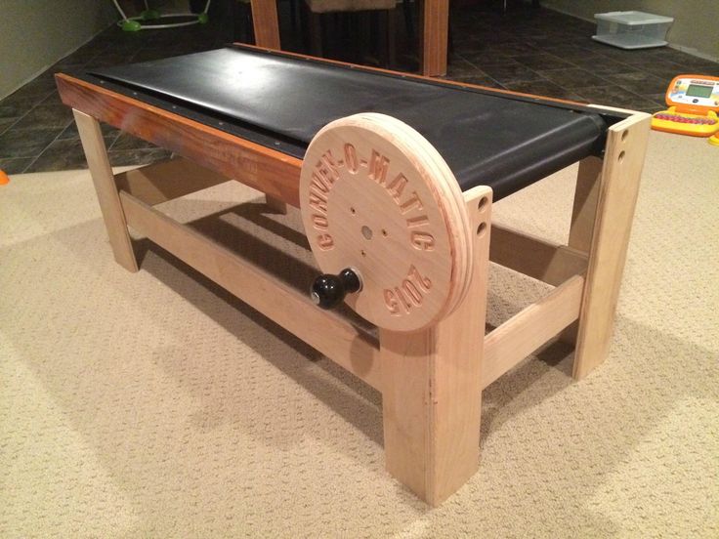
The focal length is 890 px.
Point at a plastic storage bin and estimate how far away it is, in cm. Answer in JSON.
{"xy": [632, 29], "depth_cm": 439.9}
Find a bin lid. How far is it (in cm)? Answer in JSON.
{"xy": [633, 18], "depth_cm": 435.5}
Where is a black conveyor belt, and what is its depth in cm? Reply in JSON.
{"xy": [339, 93], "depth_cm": 166.8}
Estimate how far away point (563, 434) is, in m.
1.533
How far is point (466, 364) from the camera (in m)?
1.344
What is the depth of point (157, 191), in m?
2.168
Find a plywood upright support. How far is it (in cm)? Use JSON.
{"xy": [439, 383], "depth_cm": 130.9}
